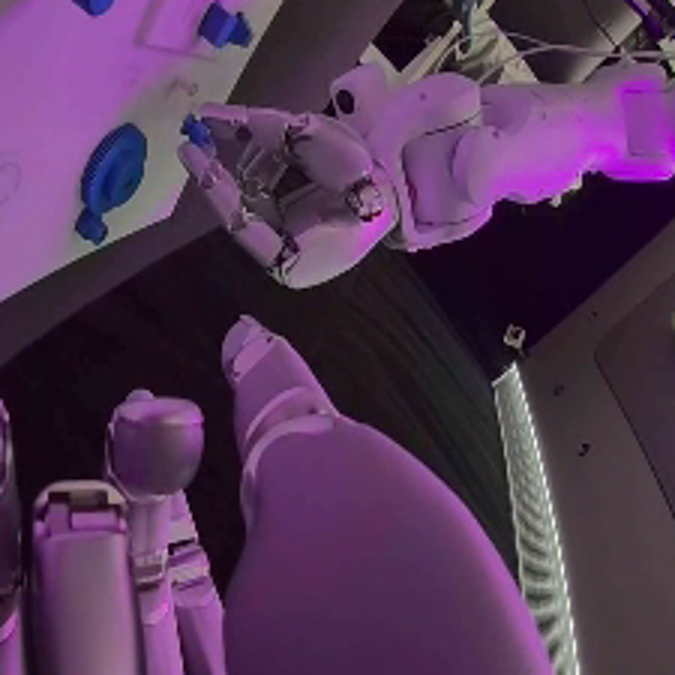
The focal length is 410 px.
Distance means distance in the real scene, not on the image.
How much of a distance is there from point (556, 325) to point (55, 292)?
360.9cm

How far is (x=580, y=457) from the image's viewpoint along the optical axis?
7.550 feet

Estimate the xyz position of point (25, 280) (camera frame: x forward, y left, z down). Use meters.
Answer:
(0.249, 0.230, -0.049)

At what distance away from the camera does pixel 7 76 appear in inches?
5.54

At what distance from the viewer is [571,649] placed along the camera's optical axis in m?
1.59

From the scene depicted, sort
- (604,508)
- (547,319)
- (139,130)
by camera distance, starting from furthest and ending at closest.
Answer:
(547,319)
(604,508)
(139,130)

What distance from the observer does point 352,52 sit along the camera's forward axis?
66.3 centimetres

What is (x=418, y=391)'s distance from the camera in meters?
1.97

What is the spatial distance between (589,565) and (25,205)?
244.7cm

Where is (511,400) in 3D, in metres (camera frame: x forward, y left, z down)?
(3.075, -1.373, 0.337)

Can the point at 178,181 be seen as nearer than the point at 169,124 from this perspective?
No

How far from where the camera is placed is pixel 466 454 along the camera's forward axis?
6.916 ft

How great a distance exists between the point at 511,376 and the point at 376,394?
2073mm

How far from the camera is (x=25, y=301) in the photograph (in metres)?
0.27

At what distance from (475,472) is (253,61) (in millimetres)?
2066

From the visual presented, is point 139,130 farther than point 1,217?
Yes

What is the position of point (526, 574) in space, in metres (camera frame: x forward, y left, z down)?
(2.032, -1.125, 0.997)

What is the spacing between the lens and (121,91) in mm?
234

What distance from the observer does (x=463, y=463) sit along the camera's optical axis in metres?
2.03

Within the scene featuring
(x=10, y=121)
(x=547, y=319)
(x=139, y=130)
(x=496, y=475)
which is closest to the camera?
(x=10, y=121)

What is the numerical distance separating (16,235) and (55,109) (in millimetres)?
77

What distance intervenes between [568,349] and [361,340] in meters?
2.10
